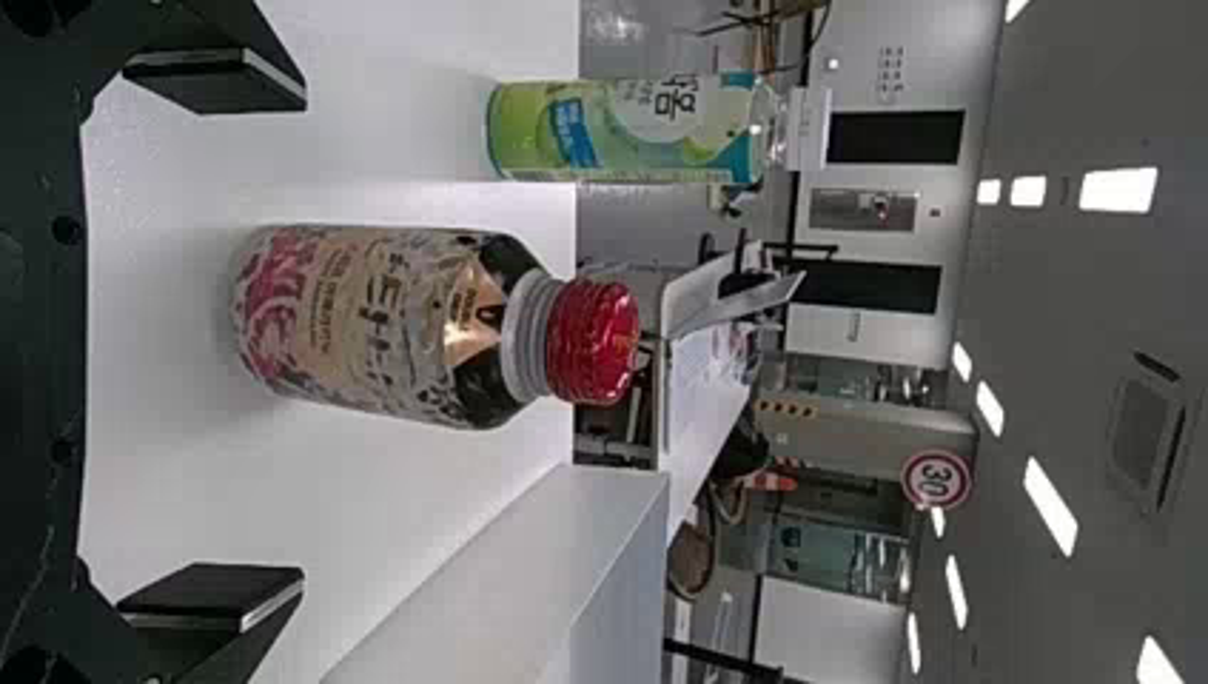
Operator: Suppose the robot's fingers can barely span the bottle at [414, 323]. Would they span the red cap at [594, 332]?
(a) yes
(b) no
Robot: a
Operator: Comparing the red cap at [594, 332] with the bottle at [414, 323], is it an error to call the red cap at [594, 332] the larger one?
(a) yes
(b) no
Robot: a
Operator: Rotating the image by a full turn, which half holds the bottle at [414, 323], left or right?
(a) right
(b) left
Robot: b
